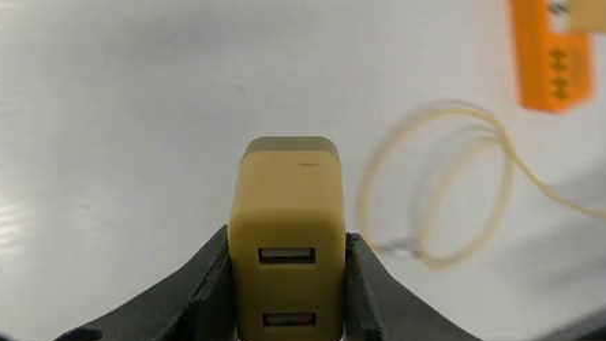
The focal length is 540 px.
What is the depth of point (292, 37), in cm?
33.5
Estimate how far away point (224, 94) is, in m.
0.326
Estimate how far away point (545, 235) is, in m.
0.486
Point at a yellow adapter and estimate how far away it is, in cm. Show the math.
Pixel: (287, 235)
Edges: (228, 244), (344, 244)
Size in the image = 344 - 228 = 116 px
Actual size: about 2.6 cm
Depth = focal length * actual size / size in the image = 540 * 2.6 / 116 = 12.1 cm
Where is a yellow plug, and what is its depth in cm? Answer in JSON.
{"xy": [602, 7], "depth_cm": 35.7}
